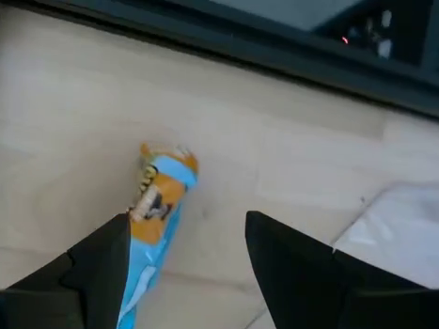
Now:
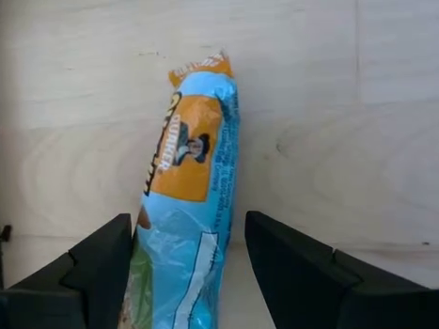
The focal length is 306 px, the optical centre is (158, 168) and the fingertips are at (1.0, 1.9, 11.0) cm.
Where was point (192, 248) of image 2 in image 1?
[137, 275]
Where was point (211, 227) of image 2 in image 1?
[154, 261]
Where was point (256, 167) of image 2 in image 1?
[186, 225]
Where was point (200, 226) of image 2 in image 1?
[150, 260]
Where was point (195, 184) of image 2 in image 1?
[154, 233]
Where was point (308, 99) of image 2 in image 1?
[226, 187]
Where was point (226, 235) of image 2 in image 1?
[160, 268]
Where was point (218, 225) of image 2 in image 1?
[158, 261]
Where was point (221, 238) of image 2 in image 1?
[157, 270]
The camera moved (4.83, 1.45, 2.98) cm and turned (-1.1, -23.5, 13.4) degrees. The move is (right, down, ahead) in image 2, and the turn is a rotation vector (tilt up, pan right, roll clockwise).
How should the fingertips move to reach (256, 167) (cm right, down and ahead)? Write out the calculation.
In image 1: (186, 225)
Lens distortion: small
Corrected for the turn = (186, 225) rotated by (1.1, 23.5, -13.4) degrees = (339, 201)
Shift in x = 339 − 256 = 83 px
Pixels from centre = 339 − 158 = 181 px
Depth = (focal length × move right − pixels from centre × move ahead) / shift = (306 × 4.83 − 181 × 2.98) / 83 = (1477.98 − 539.38) / 83 = 938.6 / 83 = 11.3 cm
Right of the camera = (x − centre x) × depth / focal length = (256 − 158) × 11.3 / 306 = 3.6 cm
Down from the camera = (y − centre y) × depth / focal length = (167 − 168) × 11.3 / 306 = 0.0 cm
Offset = (right, down, depth) − fingertips = (3.6, 0.0, 11.3) − (1.0, 1.9, 11.0) = (2.6, -1.9, 0.3) cm
Would the fingertips close on that exact spot? maybe
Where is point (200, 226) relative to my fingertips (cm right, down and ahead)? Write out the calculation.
In image 1: (150, 260)
Lens distortion: small
Corrected for the turn = (150, 260) rotated by (1.1, 23.5, -13.4) degrees = (304, 245)
Shift in x = 304 − 200 = 104 px
Pixels from centre = 304 − 158 = 146 px
Depth = (focal length × move right − pixels from centre × move ahead) / shift = (306 × 4.83 − 146 × 2.98) / 104 = (1477.98 − 435.08) / 104 = 1042.9 / 104 = 10.0 cm
Right of the camera = (x − centre x) × depth / focal length = (200 − 158) × 10.0 / 306 = 1.4 cm
Down from the camera = (y − centre y) × depth / focal length = (226 − 168) × 10.0 / 306 = 1.9 cm
Offset = (right, down, depth) − fingertips = (1.4, 1.9, 10.0) − (1.0, 1.9, 11.0) = (0.4, 0.0, -1.0) cm
Would the fingertips close on that exact spot? yes
